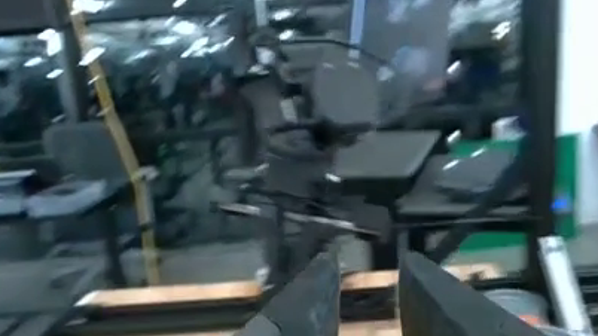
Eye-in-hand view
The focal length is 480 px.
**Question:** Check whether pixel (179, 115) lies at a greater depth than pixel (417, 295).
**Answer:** Yep

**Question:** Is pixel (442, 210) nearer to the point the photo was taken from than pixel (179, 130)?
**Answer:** Yep

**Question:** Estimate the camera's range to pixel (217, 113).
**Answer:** 11.6 feet from the camera.

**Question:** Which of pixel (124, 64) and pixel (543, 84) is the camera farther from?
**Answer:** Farther: pixel (124, 64)

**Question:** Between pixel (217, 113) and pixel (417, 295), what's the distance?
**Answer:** About 11.6 feet apart.

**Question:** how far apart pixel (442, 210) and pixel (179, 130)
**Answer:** Roughly 9.2 feet in a straight line.

